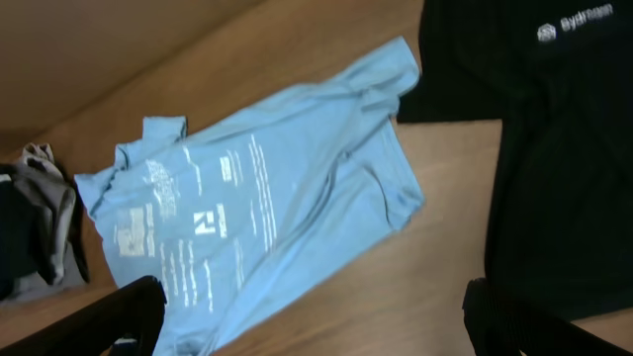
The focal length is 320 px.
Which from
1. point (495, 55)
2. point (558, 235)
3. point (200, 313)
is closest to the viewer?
point (558, 235)

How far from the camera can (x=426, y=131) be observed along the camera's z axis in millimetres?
447

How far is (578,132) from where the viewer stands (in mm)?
374

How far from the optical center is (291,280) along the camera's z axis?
19.33 inches

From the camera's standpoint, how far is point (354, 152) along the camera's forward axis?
1.569ft

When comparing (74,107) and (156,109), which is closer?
(156,109)

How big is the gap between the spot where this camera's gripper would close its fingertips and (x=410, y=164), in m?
0.38

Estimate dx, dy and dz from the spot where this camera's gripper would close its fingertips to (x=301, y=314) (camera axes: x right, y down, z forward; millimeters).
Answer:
(-19, 173, 385)

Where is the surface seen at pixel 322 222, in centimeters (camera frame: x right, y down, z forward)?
(1.4, 6.8, 48.3)

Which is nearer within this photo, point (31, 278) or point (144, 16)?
point (144, 16)

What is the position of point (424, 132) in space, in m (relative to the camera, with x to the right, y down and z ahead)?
(0.155, -0.063, 0.448)

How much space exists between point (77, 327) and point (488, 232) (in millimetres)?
441

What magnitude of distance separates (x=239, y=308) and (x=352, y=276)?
0.640ft

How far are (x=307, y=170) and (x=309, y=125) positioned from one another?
72mm

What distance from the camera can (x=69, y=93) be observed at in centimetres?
62.9

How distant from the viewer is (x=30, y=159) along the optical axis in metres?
0.64

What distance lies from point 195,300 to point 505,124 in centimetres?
54.4

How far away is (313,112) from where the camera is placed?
0.51 meters

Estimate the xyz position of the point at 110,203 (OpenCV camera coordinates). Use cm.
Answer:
(-40.1, 5.2, 62.8)

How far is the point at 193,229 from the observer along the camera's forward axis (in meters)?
0.56

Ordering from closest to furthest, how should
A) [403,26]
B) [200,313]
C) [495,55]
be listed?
[495,55], [403,26], [200,313]

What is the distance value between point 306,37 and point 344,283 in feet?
1.29

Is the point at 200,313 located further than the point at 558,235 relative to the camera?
Yes

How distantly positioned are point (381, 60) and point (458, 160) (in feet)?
0.61

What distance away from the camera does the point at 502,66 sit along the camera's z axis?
0.41 m

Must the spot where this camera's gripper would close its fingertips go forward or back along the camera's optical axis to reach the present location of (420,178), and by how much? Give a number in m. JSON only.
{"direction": "forward", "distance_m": 0.349}

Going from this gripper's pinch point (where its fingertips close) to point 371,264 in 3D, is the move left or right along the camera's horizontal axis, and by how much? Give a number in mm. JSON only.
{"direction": "right", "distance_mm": 82}
